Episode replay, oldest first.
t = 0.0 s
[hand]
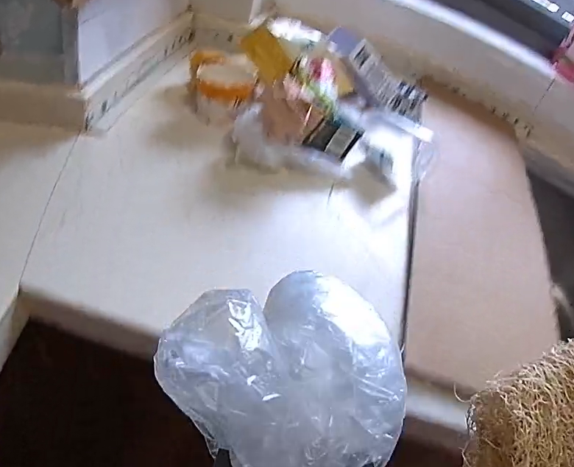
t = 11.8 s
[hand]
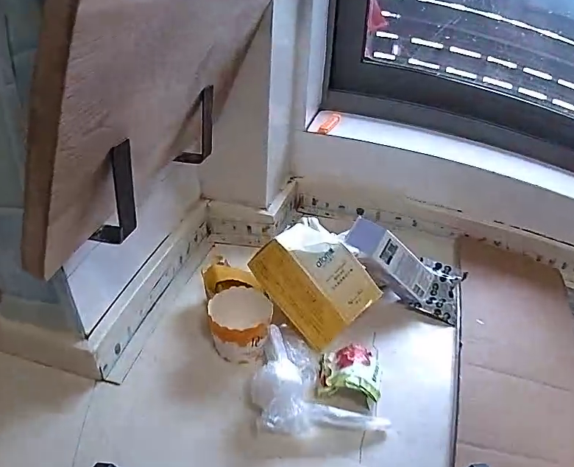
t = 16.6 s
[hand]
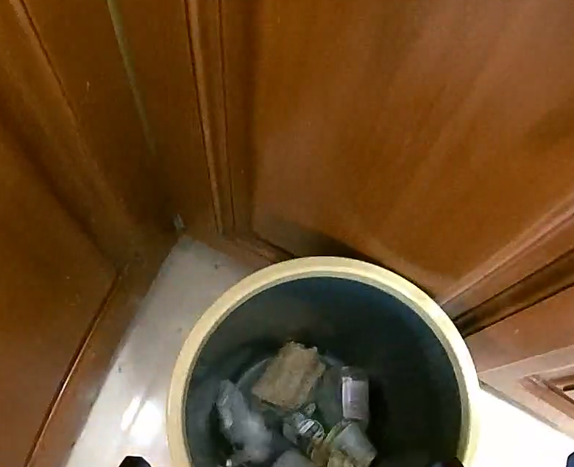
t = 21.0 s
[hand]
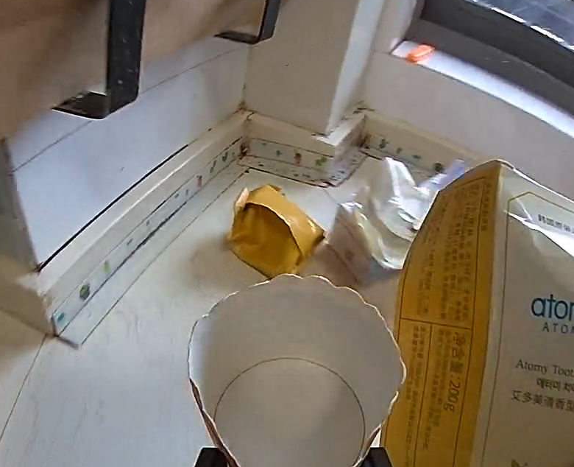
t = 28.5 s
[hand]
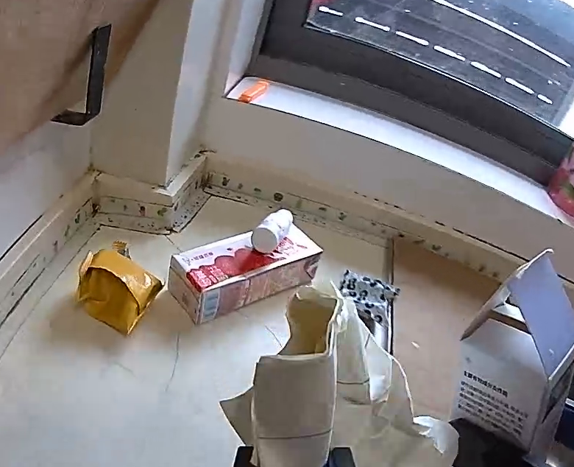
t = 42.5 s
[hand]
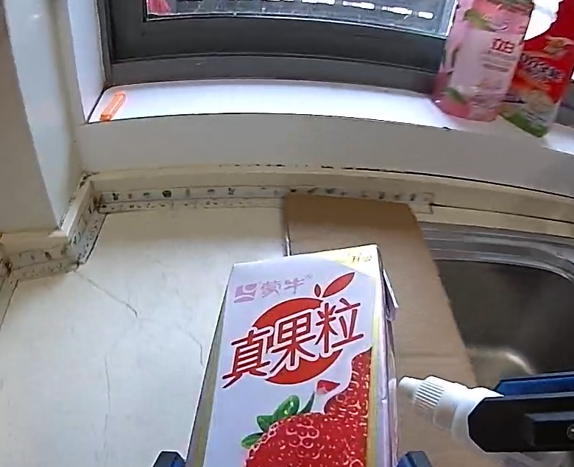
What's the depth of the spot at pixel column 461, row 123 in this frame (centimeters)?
Its depth is about 56.2 centimetres.
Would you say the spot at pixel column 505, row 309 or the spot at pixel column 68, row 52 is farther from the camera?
Probably the spot at pixel column 505, row 309.
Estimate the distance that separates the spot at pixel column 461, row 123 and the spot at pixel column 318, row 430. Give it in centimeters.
That's roughly 54.9 centimetres.
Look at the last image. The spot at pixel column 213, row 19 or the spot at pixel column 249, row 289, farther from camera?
The spot at pixel column 213, row 19 lies farther out.
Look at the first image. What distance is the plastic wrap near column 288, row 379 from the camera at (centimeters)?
The depth is 9.2 centimetres.
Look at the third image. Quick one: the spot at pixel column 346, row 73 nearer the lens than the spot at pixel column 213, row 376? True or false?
True
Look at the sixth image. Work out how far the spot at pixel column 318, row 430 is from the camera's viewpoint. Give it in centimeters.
It's 10.0 centimetres away.
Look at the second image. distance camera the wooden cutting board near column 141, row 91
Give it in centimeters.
Roughly 28.5 centimetres from the viewpoint.
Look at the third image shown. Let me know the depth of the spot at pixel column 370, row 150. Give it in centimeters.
The camera is 25.8 centimetres from the spot at pixel column 370, row 150.
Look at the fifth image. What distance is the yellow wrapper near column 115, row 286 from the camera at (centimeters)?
Close to 33.6 centimetres.
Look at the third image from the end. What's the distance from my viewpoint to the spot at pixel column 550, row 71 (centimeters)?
50.0 centimetres or so.
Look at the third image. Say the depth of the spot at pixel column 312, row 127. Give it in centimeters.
Depth: 26.8 centimetres.
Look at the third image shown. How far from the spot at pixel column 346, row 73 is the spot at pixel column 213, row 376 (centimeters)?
They're about 30.0 centimetres apart.
